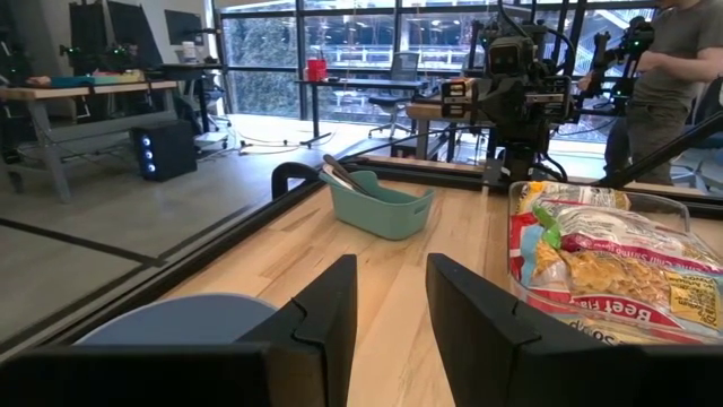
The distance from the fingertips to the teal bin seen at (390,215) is 390 millimeters.
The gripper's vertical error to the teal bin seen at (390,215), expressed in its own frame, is 125 millimeters down.
